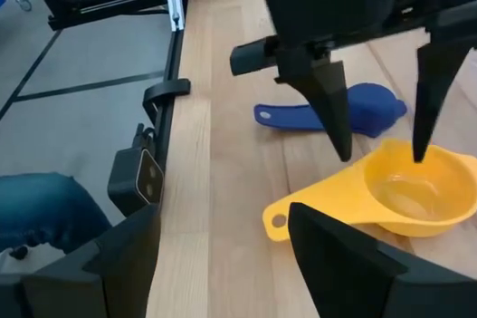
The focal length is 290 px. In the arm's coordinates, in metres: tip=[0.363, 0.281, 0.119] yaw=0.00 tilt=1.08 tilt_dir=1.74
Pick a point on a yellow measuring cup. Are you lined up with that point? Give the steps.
Yellow measuring cup: pixel (411, 196)
Spot straight below the gripper: (262, 299)
Offset right in the image ≈ 0.116 m
Offset up in the image ≈ 0.062 m
Image right, in the arm's axes = (cos(yaw), sin(yaw)) = (cos(0.00), sin(0.00)) = (1.000, 0.000)
Image up, in the arm's axes = (-sin(yaw), cos(yaw)) = (0.000, 1.000)
Move = offset right * image right + offset up * image up = 0.116 * (1.000, 0.000) + 0.062 * (0.000, 1.000) = (0.116, 0.062) m
Target = tip + move = (0.363, 0.281) + (0.116, 0.062) = (0.479, 0.343) m
Distance to move = sqrt(0.116^2 + 0.062^2) = 0.132 m
Lined up (within 0.02 m)? 0.132 >= 0.02, so no
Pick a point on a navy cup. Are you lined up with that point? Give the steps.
Navy cup: pixel (357, 108)
Spot straight below the gripper: (262, 299)
Offset right in the image ≈ 0.104 m
Offset up in the image ≈ 0.146 m
Image right, in the arm's axes = (cos(yaw), sin(yaw)) = (cos(0.00), sin(0.00)) = (1.000, 0.000)
Image up, in the arm's axes = (-sin(yaw), cos(yaw)) = (0.000, 1.000)
Move = offset right * image right + offset up * image up = 0.104 * (1.000, 0.000) + 0.146 * (0.000, 1.000) = (0.104, 0.146) m
Target = tip + move = (0.363, 0.281) + (0.104, 0.146) = (0.467, 0.427) m
Distance to move = sqrt(0.104^2 + 0.146^2) = 0.179 m
Lined up (within 0.02 m)? 0.179 >= 0.02, so no
